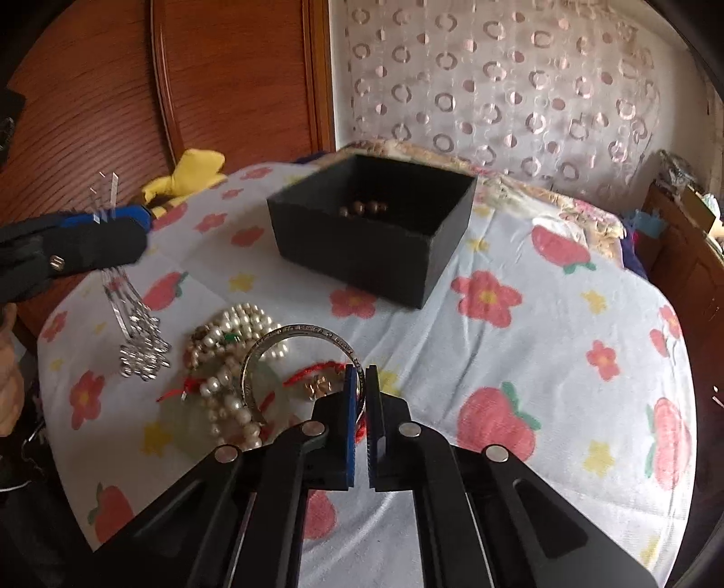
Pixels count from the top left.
<question>Depth reading at point x=180, y=262? (in inches)</question>
<answer>It's 9.3 inches away.</answer>
<question>How far into the scene is point x=280, y=315, counting from the camera? (in inches)</question>
<answer>7.3 inches from the camera.</answer>
<question>Out of point x=250, y=100 and point x=202, y=434, which is closer in?</question>
<answer>That would be point x=202, y=434.</answer>
<question>Give me the range from the camera to point x=427, y=218. (in inches)</question>
<answer>Its depth is about 9.8 inches.</answer>
<question>I want to know how far point x=481, y=435 is from the camera. (in inches)</question>
<answer>Its depth is about 4.9 inches.</answer>
